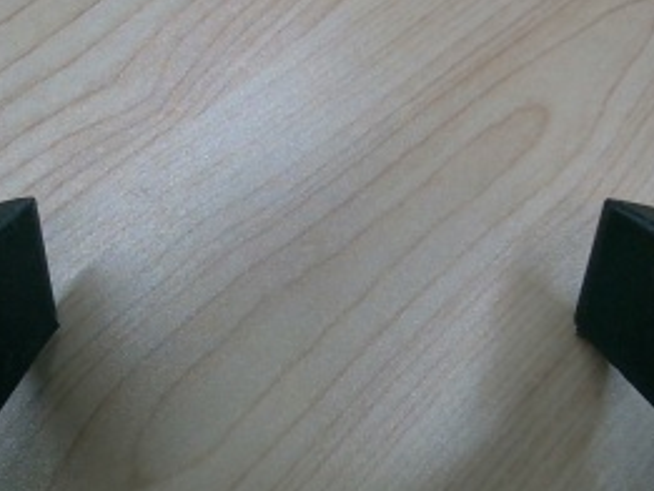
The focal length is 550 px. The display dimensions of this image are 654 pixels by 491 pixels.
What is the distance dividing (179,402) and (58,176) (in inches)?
1.95

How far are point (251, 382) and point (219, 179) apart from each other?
3.9 cm

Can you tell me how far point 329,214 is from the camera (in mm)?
103

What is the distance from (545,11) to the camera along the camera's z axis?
0.415 feet

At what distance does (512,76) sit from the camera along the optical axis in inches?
4.68

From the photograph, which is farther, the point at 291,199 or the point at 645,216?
the point at 291,199

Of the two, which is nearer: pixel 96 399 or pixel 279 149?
pixel 96 399

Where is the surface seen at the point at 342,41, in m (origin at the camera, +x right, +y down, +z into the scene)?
(0.003, -0.044, 0.118)

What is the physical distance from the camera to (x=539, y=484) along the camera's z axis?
0.09 meters

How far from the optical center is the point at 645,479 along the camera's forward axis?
0.09 meters

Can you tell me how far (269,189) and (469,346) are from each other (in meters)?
0.05

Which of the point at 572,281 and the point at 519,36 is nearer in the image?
the point at 572,281

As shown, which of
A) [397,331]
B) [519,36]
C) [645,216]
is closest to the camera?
[645,216]

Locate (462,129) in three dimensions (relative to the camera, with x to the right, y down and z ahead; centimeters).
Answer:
(2.7, -2.4, 11.3)

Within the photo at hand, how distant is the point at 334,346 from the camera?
0.310 ft

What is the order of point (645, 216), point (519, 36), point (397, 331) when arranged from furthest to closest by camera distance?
point (519, 36)
point (397, 331)
point (645, 216)

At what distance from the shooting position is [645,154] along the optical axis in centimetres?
11.4

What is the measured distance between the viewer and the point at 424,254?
10.2cm

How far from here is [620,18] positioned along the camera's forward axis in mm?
127

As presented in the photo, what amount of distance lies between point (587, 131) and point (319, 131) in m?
0.06

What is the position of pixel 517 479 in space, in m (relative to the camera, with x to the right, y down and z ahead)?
(0.030, 0.037, 0.090)

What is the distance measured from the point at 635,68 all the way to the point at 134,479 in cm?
12.9
